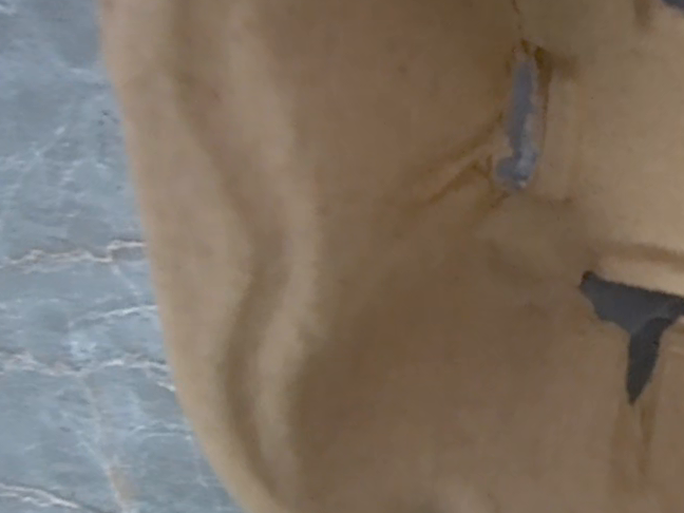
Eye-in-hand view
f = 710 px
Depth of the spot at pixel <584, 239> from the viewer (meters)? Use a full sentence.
The spot at pixel <584, 239> appears at a camera distance of 0.106 meters.
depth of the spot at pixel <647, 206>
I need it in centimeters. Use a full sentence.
The z-distance from the camera to the spot at pixel <647, 206> is 10.0 centimeters.
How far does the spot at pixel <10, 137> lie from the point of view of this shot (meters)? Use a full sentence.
The distance between the lens and the spot at pixel <10, 137> is 0.146 meters.
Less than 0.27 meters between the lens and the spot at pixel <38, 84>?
yes
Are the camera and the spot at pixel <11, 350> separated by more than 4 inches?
yes
